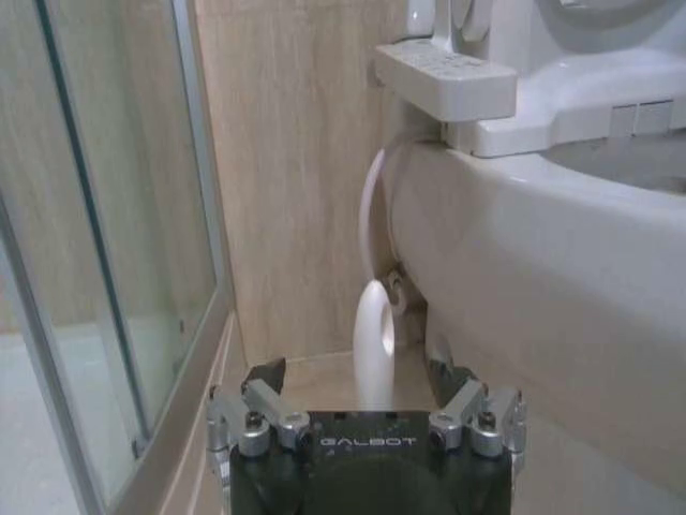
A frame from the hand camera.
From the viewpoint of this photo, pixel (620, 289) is 261 mm away.
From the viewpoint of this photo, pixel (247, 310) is 803 mm away.
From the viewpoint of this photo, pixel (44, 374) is 342 mm away.
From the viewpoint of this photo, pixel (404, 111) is 536 mm away.
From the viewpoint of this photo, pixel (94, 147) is 378 mm away.
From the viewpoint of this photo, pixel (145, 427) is 477 mm away.
